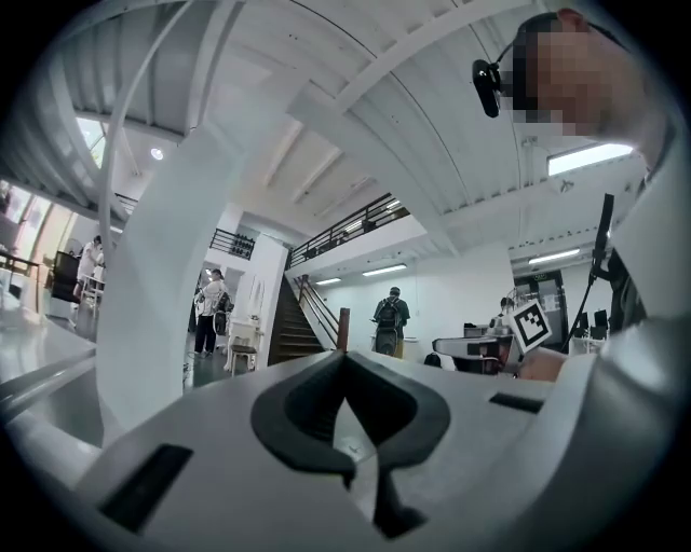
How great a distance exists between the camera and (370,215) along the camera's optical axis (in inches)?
147.24

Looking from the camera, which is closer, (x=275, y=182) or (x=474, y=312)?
(x=474, y=312)

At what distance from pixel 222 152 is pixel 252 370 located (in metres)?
2.804

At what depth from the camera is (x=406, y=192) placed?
61.18 inches

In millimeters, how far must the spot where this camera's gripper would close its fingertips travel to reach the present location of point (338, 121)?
1414

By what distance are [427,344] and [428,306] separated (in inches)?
30.76

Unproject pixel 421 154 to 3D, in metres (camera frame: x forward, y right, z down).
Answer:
(1.279, 0.762, -1.142)

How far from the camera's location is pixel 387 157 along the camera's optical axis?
1284 millimetres

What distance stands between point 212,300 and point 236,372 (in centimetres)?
138.6

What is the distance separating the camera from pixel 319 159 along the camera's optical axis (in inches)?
181.24

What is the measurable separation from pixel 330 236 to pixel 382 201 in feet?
5.850

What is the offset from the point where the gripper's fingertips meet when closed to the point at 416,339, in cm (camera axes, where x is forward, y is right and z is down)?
(270.8, 139.3, 124.5)

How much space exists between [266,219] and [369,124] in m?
6.151

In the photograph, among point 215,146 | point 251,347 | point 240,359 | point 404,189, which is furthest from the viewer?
point 240,359

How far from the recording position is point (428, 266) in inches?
132.92

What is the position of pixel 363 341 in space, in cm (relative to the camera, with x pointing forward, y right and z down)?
(401.6, 52.6, 182.7)

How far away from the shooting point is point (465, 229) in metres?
2.248

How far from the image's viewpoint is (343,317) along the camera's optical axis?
10.135 feet

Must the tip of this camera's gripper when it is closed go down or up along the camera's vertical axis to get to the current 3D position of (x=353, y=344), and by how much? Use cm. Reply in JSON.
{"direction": "down", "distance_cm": 194.7}

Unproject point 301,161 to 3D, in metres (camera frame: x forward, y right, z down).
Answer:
(4.675, -1.374, -3.686)

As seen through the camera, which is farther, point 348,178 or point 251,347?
point 348,178

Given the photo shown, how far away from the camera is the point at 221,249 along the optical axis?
4.779 meters

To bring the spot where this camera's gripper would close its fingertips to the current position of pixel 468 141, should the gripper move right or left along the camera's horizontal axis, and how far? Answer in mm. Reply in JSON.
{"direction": "right", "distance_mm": 1135}

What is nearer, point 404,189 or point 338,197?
point 404,189

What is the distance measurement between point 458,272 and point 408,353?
189.3 centimetres

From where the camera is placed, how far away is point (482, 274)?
249.8 centimetres

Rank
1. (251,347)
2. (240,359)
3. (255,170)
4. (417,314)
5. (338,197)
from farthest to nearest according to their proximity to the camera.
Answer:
(338,197) → (255,170) → (417,314) → (240,359) → (251,347)
